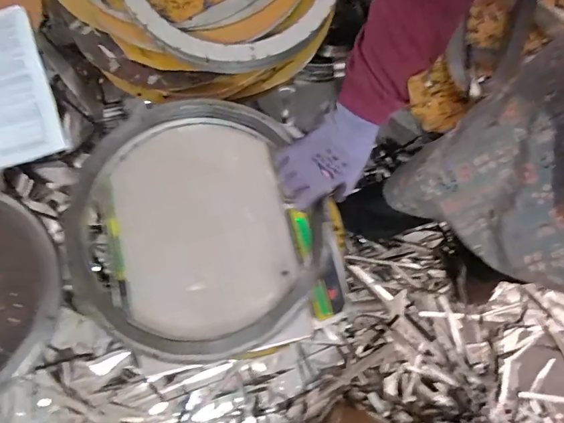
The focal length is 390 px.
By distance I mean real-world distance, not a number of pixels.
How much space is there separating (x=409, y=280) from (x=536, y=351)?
37.6cm

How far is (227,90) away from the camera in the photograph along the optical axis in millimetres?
667

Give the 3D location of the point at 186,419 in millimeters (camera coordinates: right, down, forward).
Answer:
(-242, 527, 978)

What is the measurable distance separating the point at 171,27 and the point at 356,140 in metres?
0.34

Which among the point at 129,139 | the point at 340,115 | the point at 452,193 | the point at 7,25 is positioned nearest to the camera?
the point at 340,115

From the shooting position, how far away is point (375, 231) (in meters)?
0.98

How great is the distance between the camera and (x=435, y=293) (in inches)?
41.62

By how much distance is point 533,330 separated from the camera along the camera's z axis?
1.04m

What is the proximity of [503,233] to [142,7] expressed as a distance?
0.64 meters

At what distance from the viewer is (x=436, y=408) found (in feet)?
3.29

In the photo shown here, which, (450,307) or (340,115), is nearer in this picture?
(340,115)

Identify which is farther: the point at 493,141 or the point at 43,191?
the point at 43,191

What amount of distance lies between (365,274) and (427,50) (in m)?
0.75

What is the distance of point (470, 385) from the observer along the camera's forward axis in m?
1.01

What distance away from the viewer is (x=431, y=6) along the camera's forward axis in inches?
14.30

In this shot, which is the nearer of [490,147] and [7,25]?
[490,147]

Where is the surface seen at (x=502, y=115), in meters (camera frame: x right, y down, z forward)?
(0.293, -0.127, 0.512)

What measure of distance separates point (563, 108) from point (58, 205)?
115.4 cm

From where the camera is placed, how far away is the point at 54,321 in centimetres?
63.3

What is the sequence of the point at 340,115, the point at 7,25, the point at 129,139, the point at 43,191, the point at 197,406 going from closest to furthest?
the point at 340,115, the point at 129,139, the point at 7,25, the point at 197,406, the point at 43,191

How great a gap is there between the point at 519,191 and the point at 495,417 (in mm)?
747

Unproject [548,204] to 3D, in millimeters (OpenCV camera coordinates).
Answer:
(358, -9, 518)

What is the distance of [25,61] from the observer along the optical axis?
27.60 inches
